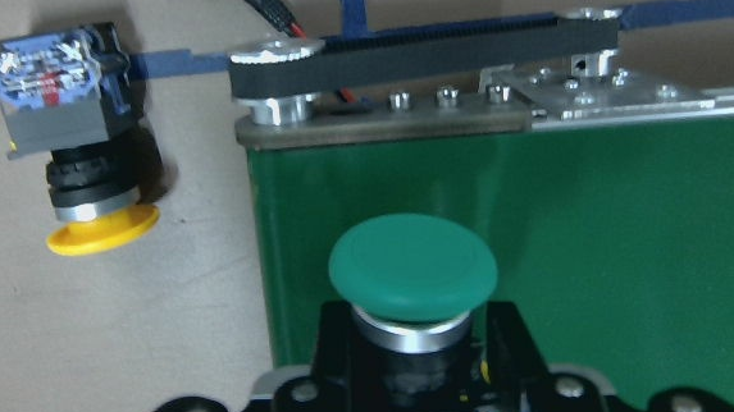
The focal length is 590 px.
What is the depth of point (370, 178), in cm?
16.6
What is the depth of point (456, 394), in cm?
13.3
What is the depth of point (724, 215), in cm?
17.8
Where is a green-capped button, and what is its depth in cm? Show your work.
Location: (402, 266)
Edge pixels: (329, 268), (496, 268)
Apparent size = 496 - 329 = 167 px
Real size ≈ 3.9 cm
Distance from the camera = focal length * real size / apparent size = 590 * 3.9 / 167 = 13.8 cm
